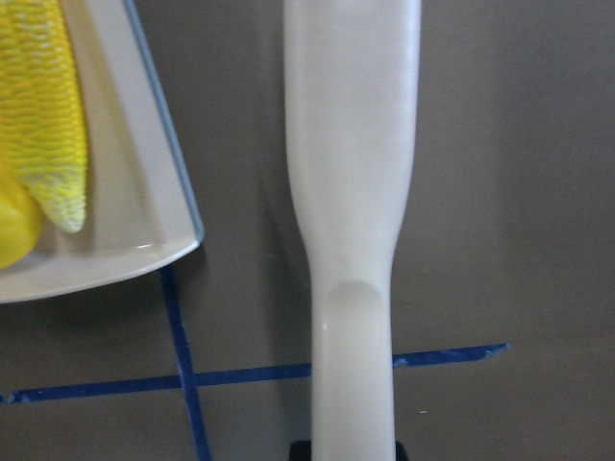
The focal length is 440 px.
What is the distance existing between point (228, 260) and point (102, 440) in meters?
0.171

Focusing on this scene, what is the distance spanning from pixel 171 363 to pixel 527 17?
31.1 cm

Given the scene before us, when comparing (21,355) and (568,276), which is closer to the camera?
(568,276)

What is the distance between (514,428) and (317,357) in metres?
0.220

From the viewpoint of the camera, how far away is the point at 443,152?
269 millimetres

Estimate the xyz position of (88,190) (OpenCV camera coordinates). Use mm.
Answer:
(-133, -23, 270)

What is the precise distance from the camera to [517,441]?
0.306 metres

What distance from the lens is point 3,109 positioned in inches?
8.55

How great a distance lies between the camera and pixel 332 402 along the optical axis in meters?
0.151

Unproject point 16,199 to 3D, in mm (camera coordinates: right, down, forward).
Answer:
(-155, -16, 236)

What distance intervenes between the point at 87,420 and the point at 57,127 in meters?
0.217

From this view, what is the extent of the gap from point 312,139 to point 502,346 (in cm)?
21.1

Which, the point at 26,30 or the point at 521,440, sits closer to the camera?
the point at 26,30

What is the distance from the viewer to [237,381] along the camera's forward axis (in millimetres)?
309

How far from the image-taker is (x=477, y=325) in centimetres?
29.0

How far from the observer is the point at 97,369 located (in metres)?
0.314

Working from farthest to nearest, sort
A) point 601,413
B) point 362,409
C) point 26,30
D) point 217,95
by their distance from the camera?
point 601,413 → point 217,95 → point 26,30 → point 362,409

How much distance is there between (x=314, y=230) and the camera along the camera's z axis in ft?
0.550

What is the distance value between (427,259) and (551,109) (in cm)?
11.4

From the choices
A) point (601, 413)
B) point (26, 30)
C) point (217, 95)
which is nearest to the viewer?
point (26, 30)

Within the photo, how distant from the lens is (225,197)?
0.282 meters

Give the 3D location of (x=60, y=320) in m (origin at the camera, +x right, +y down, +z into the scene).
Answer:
(-0.172, 0.063, 0.307)

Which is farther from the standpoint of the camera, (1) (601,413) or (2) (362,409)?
(1) (601,413)
